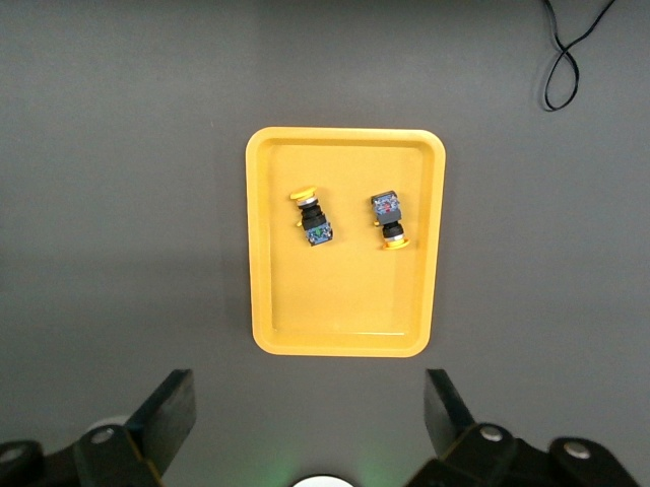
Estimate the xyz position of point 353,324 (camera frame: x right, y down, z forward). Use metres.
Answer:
(0.040, 0.123, 0.611)

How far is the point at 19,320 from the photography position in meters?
0.627

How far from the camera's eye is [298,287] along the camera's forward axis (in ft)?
1.961

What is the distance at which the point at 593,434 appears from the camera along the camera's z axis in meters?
0.652

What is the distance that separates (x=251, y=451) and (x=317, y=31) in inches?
26.43

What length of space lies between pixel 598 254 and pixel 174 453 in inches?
24.90

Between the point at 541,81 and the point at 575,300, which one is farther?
the point at 575,300

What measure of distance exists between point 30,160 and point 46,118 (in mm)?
67

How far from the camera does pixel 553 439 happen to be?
0.657 m

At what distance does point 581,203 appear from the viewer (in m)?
0.554

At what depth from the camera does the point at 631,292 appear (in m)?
0.586

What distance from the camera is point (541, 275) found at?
22.95 inches

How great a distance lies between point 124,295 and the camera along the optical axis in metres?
0.611

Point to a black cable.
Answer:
(568, 61)

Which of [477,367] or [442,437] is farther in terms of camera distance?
[477,367]

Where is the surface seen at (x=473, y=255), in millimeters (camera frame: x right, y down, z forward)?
(215, 15, 578)

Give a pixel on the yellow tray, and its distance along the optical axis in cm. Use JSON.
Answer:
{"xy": [345, 294], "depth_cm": 59.9}

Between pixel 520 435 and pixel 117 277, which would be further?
pixel 520 435

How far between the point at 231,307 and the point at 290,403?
0.632ft
